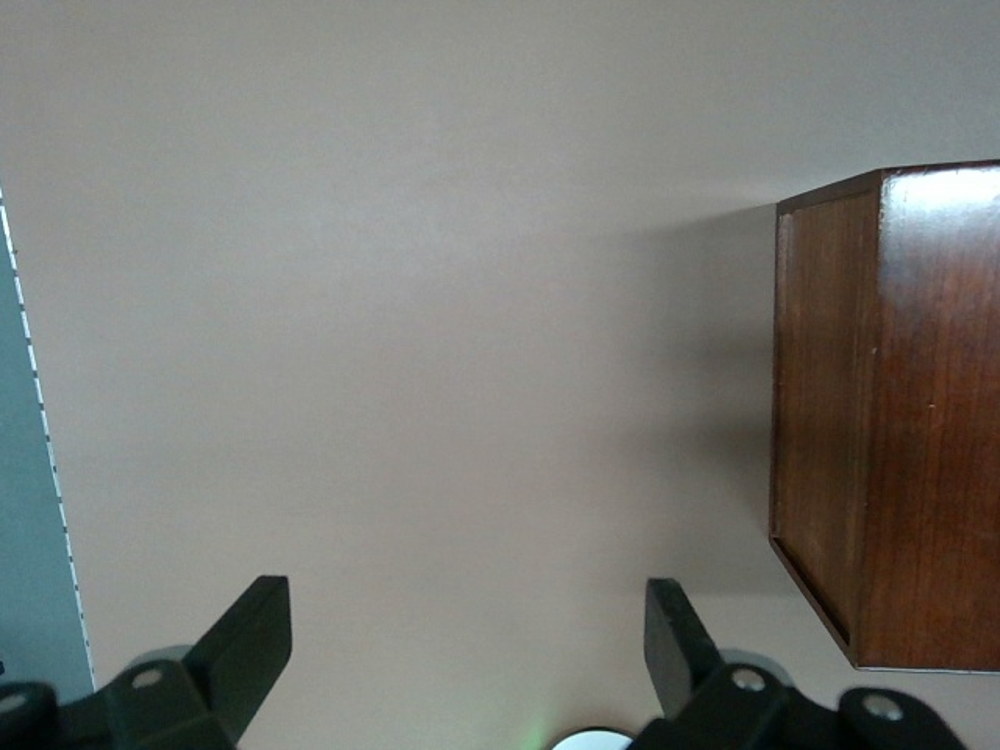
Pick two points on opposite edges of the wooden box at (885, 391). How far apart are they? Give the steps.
Actual size ≈ 33.7 cm
Endpoints: (885, 169), (885, 666)
Size in the image = 666 − 169 = 497 px
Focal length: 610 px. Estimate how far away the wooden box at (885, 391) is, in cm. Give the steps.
Distance = focal length × actual size / size in the image = 610 × 33.7 / 497 = 41.4 cm
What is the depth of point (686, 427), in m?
0.623
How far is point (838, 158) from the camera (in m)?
0.559
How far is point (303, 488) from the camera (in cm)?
69.1
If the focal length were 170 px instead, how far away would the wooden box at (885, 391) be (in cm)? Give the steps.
Distance = focal length × actual size / size in the image = 170 × 33.7 / 497 = 11.5 cm
